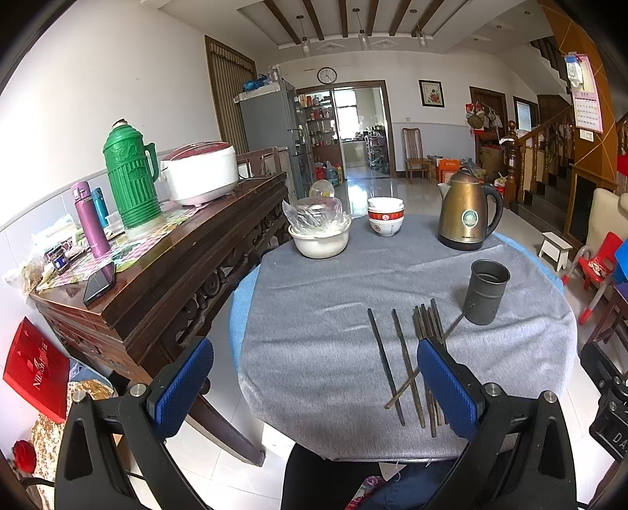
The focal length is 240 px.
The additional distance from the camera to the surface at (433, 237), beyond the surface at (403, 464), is 48 centimetres.
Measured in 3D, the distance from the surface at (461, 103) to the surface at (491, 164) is 138 centimetres.
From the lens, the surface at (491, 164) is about 340 centimetres away.
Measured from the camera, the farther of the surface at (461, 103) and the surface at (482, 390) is the surface at (461, 103).
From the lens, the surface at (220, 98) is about 211 centimetres away.
